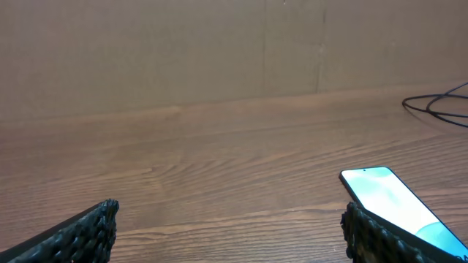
The approach-axis offset between the TCP and the phone @ x=379, y=191 is 175 millimetres.
The TCP must translate sideways to align with the phone @ x=379, y=191, by 192 millimetres to the right.
